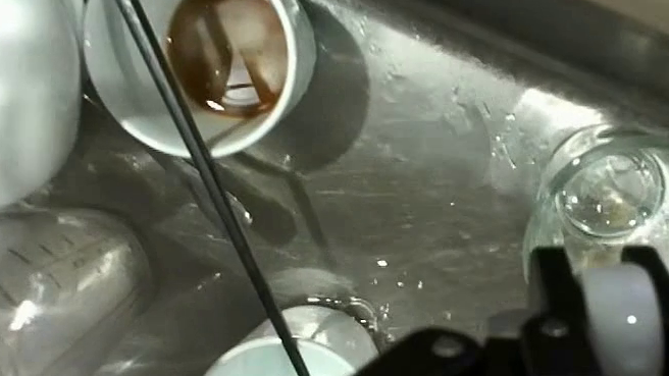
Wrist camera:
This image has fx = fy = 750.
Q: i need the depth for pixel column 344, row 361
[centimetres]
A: Roughly 34.0 centimetres.
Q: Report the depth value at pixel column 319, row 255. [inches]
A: It's 16.0 inches away.
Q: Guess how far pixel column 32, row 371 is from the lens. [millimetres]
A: That's 271 millimetres.
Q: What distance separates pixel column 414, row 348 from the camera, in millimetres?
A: It's roughly 121 millimetres from the lens.
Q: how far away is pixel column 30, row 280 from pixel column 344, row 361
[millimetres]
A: I'd say 130 millimetres.
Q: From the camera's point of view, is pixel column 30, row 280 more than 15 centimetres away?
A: Yes.
